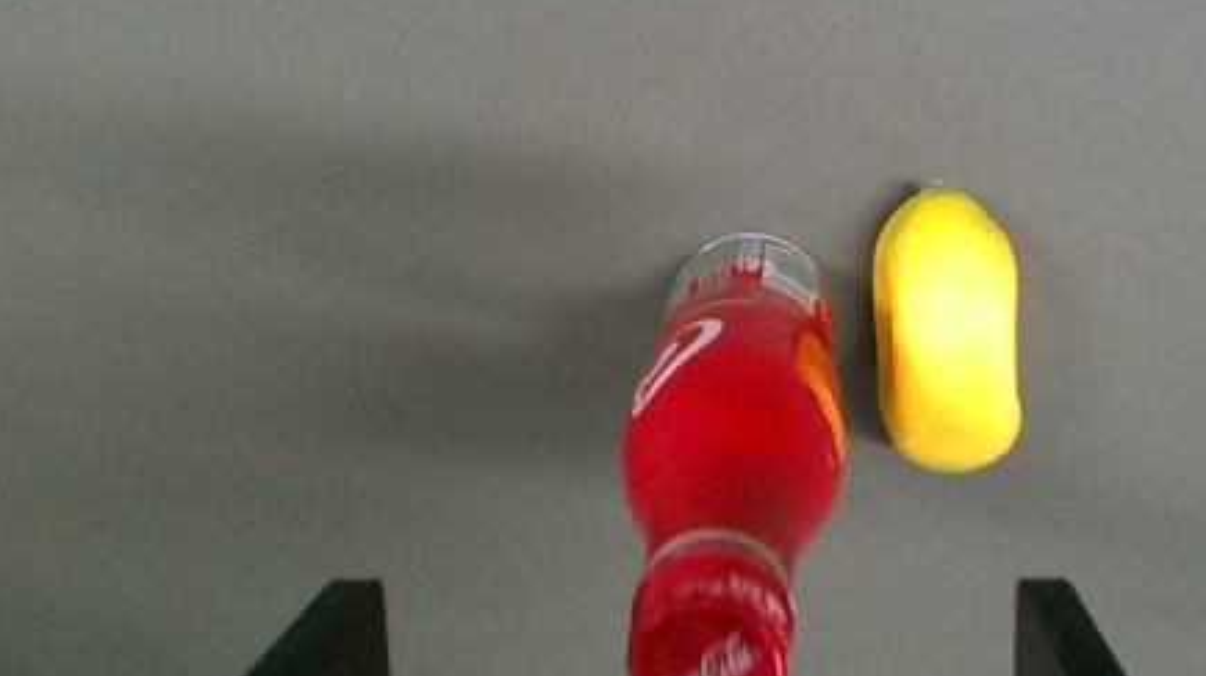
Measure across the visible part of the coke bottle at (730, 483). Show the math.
Actual size ≈ 4.5 cm
Edges: (625, 483), (838, 483)
Apparent size = 838 − 625 = 213 px
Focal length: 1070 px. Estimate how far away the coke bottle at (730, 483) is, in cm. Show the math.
Distance from the camera = focal length × actual size ÷ apparent size = 1070 × 4.5 ÷ 213 = 22.6 cm
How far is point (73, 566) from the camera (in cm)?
37.0
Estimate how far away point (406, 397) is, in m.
0.352
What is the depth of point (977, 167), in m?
0.330
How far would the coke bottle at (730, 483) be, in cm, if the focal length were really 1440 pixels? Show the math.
Distance from the camera = focal length × actual size ÷ apparent size = 1440 × 4.5 ÷ 213 = 30.4 cm
